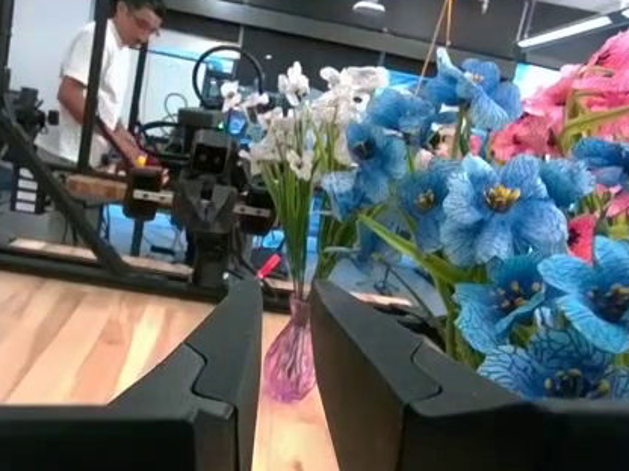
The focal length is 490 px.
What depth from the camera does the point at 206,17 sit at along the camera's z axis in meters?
4.01

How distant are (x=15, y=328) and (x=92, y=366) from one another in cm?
11.7

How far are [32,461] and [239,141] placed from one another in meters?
0.60

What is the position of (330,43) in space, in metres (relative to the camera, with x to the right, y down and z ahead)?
(0.125, -1.642, 4.188)

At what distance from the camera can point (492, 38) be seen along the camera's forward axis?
438.6cm

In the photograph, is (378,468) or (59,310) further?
(59,310)

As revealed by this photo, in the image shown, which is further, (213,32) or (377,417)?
(213,32)

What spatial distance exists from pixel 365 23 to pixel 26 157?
402.1 cm

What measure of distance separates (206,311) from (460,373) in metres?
0.64

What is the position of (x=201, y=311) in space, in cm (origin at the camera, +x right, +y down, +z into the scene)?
(-15.9, 10.7, 67.9)

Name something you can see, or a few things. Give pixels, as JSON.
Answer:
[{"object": "person", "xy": [120, 67]}]

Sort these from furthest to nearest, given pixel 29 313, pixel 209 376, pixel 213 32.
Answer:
pixel 213 32 → pixel 29 313 → pixel 209 376

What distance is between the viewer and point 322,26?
4.17 metres

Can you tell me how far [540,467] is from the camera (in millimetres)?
41

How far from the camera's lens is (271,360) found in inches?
20.85

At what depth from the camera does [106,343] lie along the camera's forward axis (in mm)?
522

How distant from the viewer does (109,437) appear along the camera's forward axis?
0.03 m

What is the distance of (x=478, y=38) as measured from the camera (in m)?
4.37
